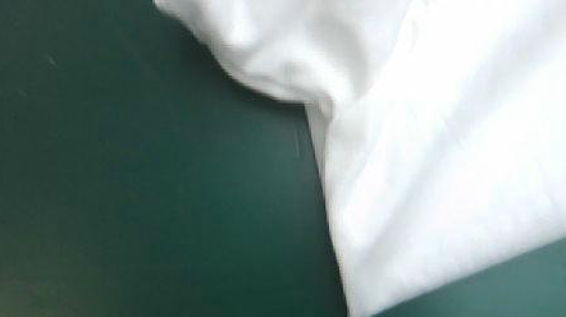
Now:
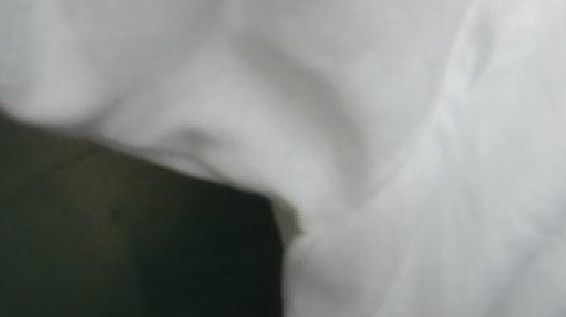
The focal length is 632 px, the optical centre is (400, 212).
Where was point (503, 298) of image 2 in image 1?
[432, 163]
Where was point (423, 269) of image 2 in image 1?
[388, 142]
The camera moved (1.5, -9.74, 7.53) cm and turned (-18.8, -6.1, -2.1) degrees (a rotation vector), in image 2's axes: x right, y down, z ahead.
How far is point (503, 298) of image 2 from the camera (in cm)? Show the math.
Same point in image 1: (432, 163)
Lens distortion: small
Without the rotation = (432, 163) rotated by (18.8, 6.1, 2.1) degrees = (512, -59)
Parallax in y = -59 - 298 = -357 px
Pixels from centre = -59 - 212 = -271 px
Depth = (focal length · move down - pixels from centre · move ahead) / parallax = (632 · (-9.74) - (-271) · 7.53) / (-357) = (-6155.68 - (-2040.63)) / (-357) = -4115.05 / (-357) = 11.5 cm
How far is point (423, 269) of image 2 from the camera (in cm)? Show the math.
Same point in image 1: (388, 142)
Lens distortion: small
Without the rotation = (388, 142) rotated by (18.8, 6.1, 2.1) degrees = (465, -84)
Parallax in y = -84 - 269 = -353 px
Pixels from centre = -84 - 212 = -296 px
Depth = (focal length · move down - pixels from centre · move ahead) / parallax = (632 · (-9.74) - (-296) · 7.53) / (-353) = (-6155.68 - (-2228.88)) / (-353) = -3926.8 / (-353) = 11.1 cm
